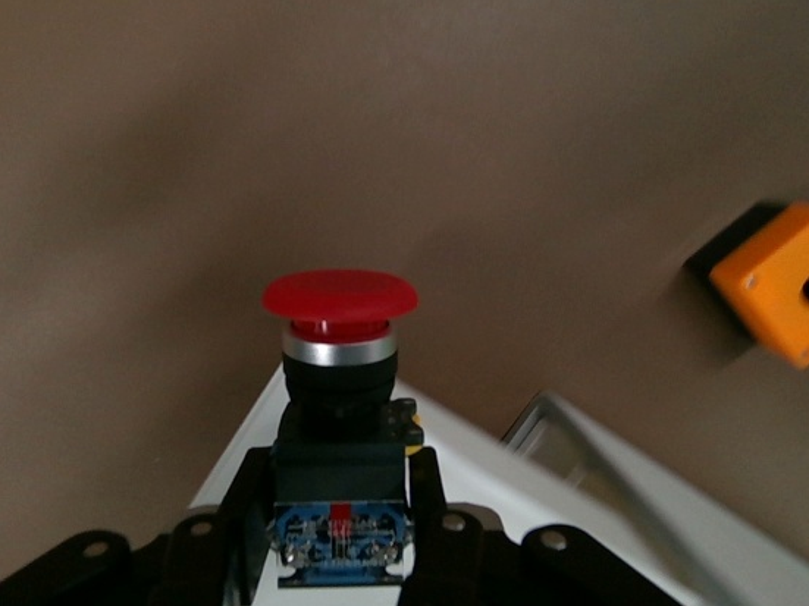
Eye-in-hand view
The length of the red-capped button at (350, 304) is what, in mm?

37 millimetres

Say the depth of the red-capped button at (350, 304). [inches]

5.2 inches

